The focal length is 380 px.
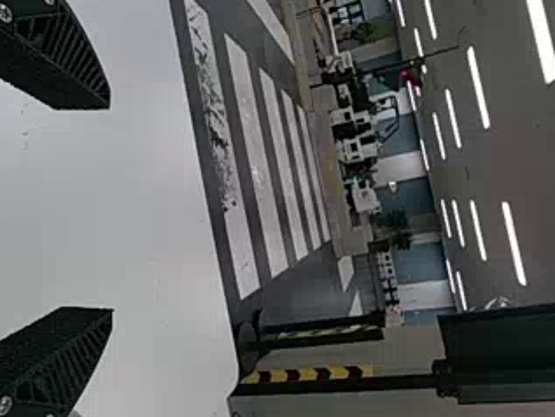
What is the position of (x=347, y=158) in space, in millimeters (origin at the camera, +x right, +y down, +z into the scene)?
(1693, -1226, 9466)

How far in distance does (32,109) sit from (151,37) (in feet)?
1.10

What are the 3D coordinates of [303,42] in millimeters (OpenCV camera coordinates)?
(494, -3208, 7381)

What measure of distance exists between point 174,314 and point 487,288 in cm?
913.3

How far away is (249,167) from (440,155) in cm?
897.3

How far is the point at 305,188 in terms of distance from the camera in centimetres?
543.9

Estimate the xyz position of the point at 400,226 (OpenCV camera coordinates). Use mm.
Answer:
(4752, 718, 15233)

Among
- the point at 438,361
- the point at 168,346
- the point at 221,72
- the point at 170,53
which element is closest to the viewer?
the point at 168,346

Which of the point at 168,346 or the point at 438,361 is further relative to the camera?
the point at 438,361

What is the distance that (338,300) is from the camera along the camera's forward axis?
6123 millimetres

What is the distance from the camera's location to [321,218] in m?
6.08

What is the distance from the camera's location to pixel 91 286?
1.387 feet

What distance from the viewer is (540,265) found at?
5030mm

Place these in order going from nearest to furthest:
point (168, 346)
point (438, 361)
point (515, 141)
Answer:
point (168, 346) → point (438, 361) → point (515, 141)

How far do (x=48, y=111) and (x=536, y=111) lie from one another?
15.893ft

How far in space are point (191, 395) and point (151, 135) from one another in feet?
1.34

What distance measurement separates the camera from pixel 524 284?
5826 millimetres

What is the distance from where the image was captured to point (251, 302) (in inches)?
110.41

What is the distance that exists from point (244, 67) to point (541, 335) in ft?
10.61

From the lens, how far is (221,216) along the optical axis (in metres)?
2.60

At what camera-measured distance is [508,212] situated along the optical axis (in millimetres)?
5823

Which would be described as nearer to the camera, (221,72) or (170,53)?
(170,53)

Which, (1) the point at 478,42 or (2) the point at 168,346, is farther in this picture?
(1) the point at 478,42
